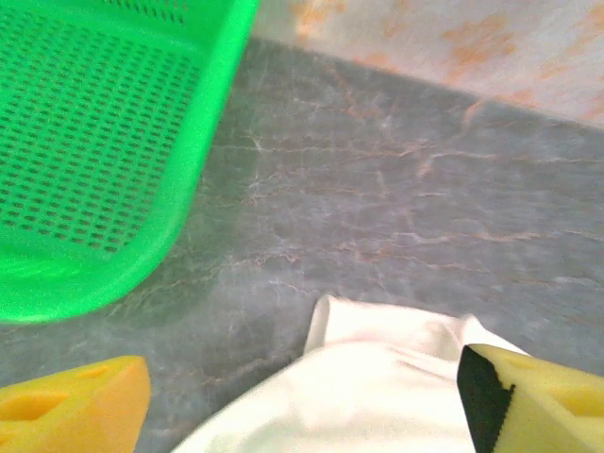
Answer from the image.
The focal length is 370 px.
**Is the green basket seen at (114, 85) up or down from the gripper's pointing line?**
up

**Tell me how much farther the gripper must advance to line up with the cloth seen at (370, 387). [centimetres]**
10.7 centimetres

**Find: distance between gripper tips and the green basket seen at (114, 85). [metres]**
0.281 metres

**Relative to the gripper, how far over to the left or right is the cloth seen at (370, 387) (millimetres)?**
right 46 millimetres

